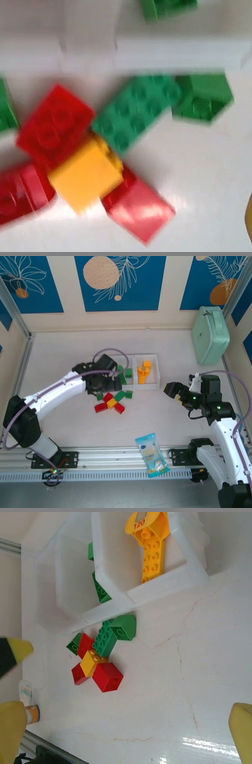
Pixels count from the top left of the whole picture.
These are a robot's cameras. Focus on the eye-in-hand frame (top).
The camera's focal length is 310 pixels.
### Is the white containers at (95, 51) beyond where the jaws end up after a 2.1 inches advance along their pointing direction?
yes

